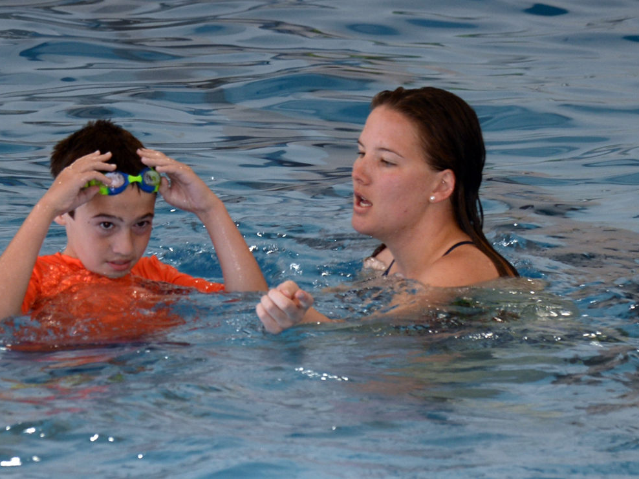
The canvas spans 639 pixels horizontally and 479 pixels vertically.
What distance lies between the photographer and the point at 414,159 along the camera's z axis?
8.31 metres

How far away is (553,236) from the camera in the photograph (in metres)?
11.6

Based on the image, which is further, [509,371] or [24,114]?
[24,114]

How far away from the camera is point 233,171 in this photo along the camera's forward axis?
14.6 metres

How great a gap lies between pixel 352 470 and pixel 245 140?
36.2ft

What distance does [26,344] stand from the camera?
7.40m

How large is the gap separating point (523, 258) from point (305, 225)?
6.58 ft

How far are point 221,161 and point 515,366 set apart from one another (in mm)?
8196

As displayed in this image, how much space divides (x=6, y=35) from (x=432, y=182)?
12973mm

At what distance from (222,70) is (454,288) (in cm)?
1149

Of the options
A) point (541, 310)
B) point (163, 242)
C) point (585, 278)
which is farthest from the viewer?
point (163, 242)

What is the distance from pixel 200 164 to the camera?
14.7 metres

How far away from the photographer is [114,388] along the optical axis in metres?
6.40

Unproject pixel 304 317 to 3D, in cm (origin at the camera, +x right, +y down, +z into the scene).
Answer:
(-6, 30, 753)

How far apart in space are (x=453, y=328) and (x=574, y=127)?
356 inches

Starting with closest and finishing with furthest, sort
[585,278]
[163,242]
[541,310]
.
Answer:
1. [541,310]
2. [585,278]
3. [163,242]

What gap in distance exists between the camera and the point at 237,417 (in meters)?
6.00

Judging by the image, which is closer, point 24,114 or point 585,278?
point 585,278

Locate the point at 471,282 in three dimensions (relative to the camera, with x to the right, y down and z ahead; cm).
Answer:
(64, 18, 821)

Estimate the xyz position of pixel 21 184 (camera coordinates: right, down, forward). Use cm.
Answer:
(-210, -39, 1367)

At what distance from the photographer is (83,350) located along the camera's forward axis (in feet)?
23.9

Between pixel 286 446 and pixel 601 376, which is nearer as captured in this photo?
pixel 286 446

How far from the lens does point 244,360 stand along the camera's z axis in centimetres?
707
